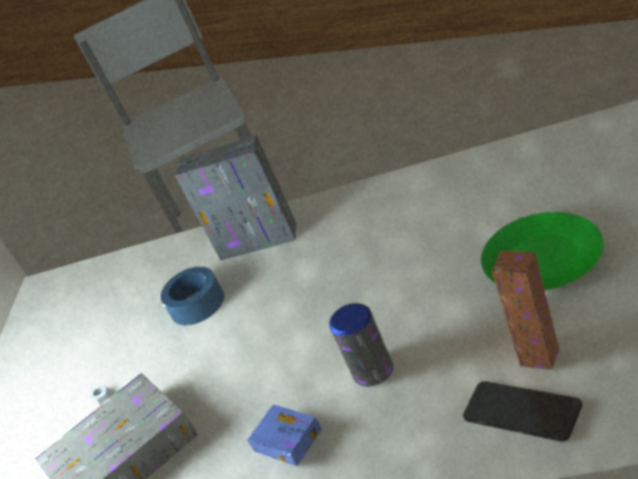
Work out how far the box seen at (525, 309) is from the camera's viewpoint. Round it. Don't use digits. One hundred eighteen centimetres.
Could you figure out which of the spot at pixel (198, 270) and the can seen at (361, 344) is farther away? The spot at pixel (198, 270).
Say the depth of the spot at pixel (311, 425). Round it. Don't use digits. One hundred twenty-eight centimetres.
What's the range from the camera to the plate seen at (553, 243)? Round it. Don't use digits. One hundred forty-four centimetres.
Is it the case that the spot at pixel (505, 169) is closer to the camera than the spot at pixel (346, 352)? No.
